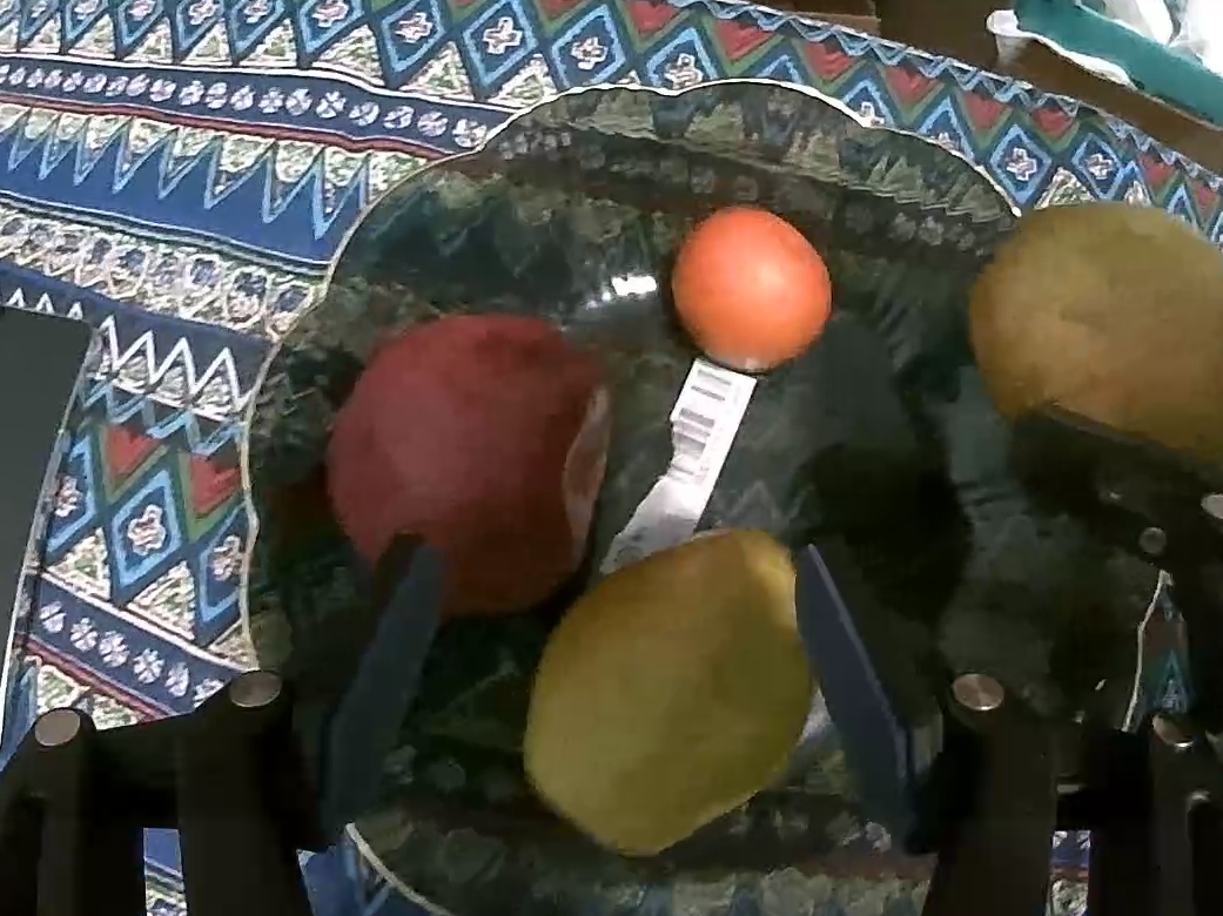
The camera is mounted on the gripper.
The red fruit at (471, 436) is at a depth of 5.9 inches.
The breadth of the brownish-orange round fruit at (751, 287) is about 1.7 inches.
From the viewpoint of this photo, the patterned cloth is 9.3 inches away.
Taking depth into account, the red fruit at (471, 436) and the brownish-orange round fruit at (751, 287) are 3.4 inches apart.
